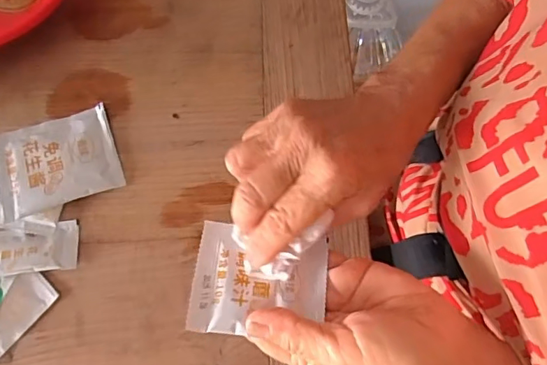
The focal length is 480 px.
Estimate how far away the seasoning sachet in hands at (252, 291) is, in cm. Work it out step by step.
Endpoints: (191, 281), (327, 281)
Actual size ≈ 8.1 cm
Size in the image = 327 - 191 = 136 px
Depth = focal length · actual size / size in the image = 480 · 8.1 / 136 = 28.6 cm
